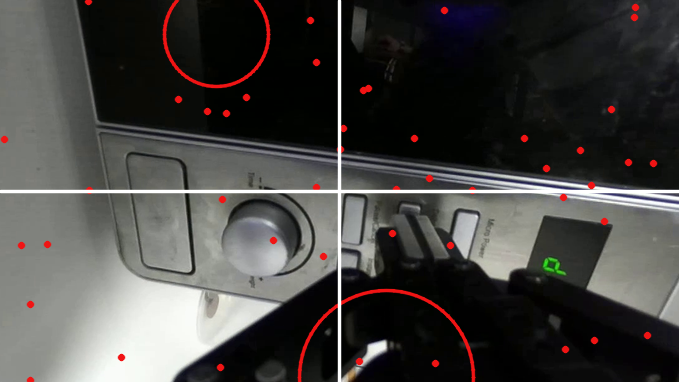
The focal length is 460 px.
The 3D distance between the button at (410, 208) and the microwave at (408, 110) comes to 4 centimetres.
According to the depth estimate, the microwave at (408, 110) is 17 centimetres from the camera.
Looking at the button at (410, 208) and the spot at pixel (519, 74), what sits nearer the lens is the spot at pixel (519, 74).
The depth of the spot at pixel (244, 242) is 19 centimetres.
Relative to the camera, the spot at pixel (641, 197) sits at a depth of 16 centimetres.
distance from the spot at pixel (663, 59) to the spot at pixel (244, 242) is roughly 16 centimetres
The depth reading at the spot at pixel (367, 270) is 20 centimetres.
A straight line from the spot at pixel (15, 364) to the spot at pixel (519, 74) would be 24 centimetres long.
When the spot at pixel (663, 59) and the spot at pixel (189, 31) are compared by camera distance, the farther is the spot at pixel (189, 31).
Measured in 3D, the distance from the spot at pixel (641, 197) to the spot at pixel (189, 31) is 17 centimetres.
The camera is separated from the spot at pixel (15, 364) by 20 centimetres.
